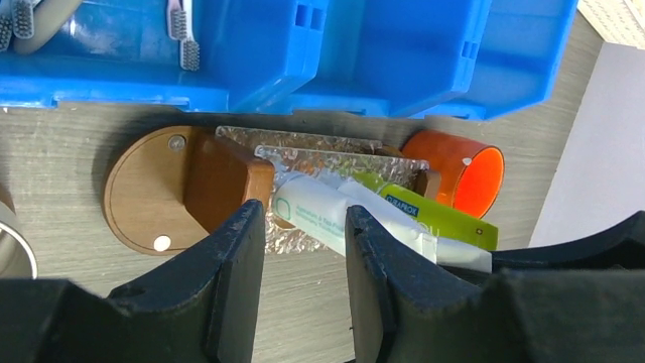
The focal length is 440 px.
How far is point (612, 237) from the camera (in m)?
0.193
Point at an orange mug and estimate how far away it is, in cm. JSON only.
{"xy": [466, 159], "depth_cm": 42.9}
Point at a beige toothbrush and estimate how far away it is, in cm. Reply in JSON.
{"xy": [56, 8], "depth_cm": 24.7}
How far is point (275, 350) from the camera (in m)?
0.473
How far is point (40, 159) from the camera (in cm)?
27.8
